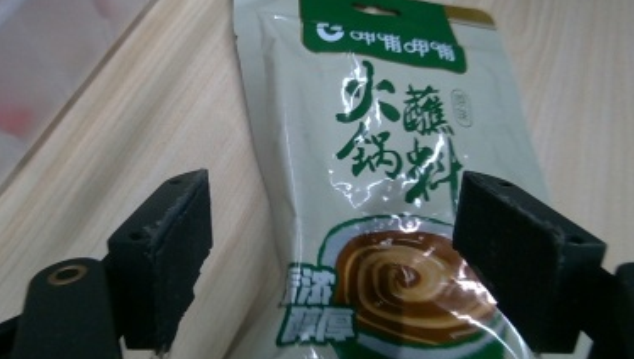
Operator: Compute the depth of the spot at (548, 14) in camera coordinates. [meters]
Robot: 0.195 meters.
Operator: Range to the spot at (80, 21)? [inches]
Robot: 4.3 inches.
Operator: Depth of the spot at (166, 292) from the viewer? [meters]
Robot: 0.066 meters.
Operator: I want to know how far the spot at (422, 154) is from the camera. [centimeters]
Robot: 13.2 centimeters.
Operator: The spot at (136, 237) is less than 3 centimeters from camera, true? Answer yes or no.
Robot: No.
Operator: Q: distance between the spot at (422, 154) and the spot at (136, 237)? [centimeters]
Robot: 10.0 centimeters.
